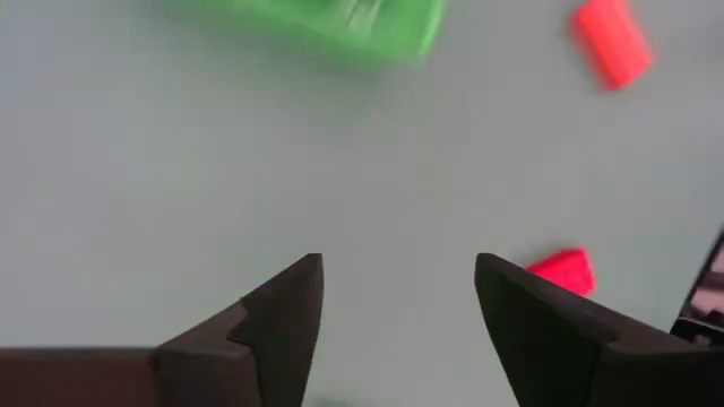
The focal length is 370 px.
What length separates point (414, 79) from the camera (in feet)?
0.74

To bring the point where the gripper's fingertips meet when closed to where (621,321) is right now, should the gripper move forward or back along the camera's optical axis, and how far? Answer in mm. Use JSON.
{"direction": "back", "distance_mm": 46}

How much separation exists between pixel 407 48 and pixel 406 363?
0.18 metres

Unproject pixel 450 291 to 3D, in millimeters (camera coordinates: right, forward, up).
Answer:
(55, 233, -53)

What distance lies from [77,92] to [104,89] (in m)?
0.01

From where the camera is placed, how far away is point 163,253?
17.9 cm

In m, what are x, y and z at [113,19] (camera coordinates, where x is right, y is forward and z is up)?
(-0.120, 0.172, 0.089)

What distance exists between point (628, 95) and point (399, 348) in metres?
0.26

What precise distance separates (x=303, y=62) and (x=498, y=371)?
0.23m

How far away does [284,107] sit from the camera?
0.655 feet

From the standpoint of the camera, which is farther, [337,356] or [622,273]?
[622,273]

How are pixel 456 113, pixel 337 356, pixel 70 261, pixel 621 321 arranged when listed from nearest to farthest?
pixel 621 321, pixel 70 261, pixel 337 356, pixel 456 113

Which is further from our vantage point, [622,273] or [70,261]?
[622,273]

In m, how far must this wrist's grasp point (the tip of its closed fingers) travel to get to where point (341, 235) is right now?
0.10

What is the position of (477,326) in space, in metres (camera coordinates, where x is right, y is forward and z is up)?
(0.074, 0.239, -0.078)

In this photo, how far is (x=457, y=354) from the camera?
0.768 ft

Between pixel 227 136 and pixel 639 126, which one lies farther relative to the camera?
pixel 639 126

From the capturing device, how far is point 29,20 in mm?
162

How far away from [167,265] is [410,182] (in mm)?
140

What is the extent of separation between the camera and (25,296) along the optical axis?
6.31 inches

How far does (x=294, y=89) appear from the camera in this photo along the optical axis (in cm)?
20.2

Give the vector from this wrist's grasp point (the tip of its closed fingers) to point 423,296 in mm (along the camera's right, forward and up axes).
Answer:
(26, 117, -36)

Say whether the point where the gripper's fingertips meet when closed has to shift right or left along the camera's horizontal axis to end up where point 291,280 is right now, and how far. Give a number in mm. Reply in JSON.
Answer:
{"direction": "left", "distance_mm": 27}

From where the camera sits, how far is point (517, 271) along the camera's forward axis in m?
0.09

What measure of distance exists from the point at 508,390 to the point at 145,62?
0.956 feet

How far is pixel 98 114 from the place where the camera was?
0.559 ft

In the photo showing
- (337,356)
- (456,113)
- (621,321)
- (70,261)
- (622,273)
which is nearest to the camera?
(621,321)
